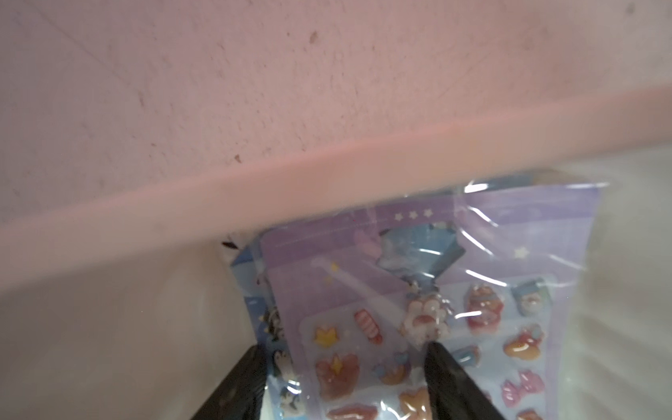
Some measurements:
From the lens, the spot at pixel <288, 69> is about 8.3 centimeters away.
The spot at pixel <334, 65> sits 8.3 centimeters from the camera.
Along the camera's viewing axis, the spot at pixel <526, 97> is 8.7 centimeters out.
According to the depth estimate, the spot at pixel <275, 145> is 8.7 centimeters from the camera.
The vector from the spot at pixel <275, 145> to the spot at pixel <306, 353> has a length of 6.9 centimeters.
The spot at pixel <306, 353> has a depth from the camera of 9.6 centimeters.
